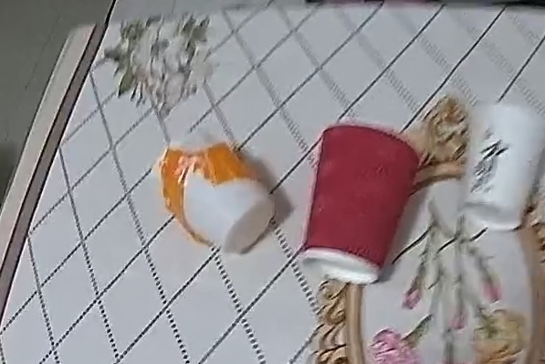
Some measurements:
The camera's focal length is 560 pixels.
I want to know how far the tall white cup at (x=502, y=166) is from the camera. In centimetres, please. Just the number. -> 42.9
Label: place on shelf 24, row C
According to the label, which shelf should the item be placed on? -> The item should be placed on shelf 24.
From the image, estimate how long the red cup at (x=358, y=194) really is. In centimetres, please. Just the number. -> 13.1
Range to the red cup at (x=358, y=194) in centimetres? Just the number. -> 43.1
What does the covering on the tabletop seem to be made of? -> It seems to be made of printed plastic or cloth.
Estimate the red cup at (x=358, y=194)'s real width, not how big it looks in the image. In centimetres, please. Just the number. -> 7.9
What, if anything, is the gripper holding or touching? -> Nothing that can be seen
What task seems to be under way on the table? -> Possibly sorting or picking up cups
